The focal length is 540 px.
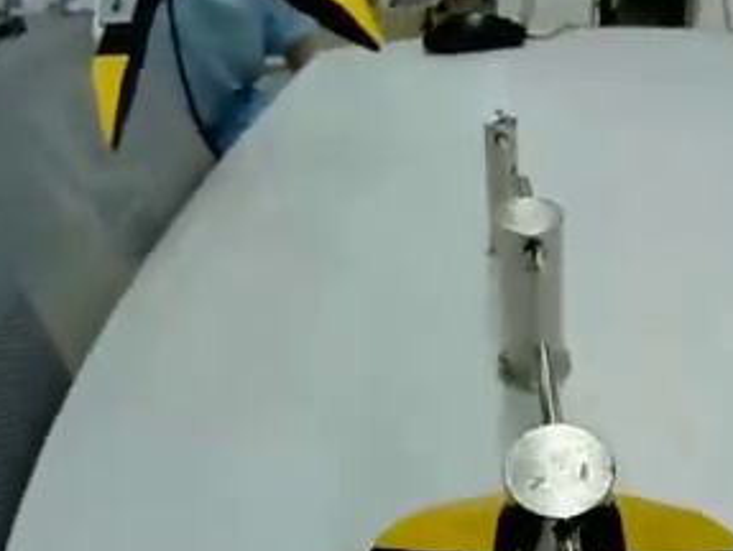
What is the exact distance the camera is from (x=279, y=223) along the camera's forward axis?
0.304 metres

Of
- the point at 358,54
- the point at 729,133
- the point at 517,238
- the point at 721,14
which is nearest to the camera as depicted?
the point at 517,238

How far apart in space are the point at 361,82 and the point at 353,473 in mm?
402

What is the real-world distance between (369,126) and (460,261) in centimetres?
19.0

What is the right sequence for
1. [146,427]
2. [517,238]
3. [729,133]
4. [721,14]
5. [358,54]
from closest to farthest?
[517,238] < [146,427] < [729,133] < [358,54] < [721,14]

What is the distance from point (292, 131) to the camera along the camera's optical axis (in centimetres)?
41.6

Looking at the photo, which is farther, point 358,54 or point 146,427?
point 358,54

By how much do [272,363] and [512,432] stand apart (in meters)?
0.100

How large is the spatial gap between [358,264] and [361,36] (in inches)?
5.04

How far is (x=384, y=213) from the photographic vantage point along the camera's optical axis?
0.288 m

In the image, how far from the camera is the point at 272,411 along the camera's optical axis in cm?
19.6

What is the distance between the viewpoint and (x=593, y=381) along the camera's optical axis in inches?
6.72

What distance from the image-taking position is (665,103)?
34.8 cm

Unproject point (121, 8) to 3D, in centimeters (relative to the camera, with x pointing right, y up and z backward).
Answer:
(-14.3, 13.4, -24.3)

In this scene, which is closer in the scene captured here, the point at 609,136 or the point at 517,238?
the point at 517,238

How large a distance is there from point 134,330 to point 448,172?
0.197 m

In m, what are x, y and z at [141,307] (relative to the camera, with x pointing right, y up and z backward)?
(-0.121, -0.017, -0.269)

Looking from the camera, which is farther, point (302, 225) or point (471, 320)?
point (302, 225)

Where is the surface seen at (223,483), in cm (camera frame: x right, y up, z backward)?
(-5.4, -7.0, -17.5)

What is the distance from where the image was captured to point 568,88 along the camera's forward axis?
397 mm

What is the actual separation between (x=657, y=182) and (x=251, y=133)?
315mm

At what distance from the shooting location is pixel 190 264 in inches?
11.45

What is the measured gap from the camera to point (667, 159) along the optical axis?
279 mm
